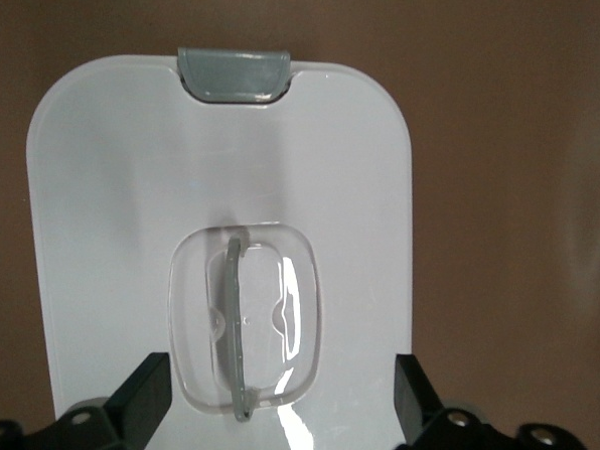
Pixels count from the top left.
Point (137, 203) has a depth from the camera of 23cm.
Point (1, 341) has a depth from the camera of 35cm.
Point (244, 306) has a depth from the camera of 25cm.
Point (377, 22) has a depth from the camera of 41cm.
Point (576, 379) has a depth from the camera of 52cm.
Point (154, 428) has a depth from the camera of 14cm.
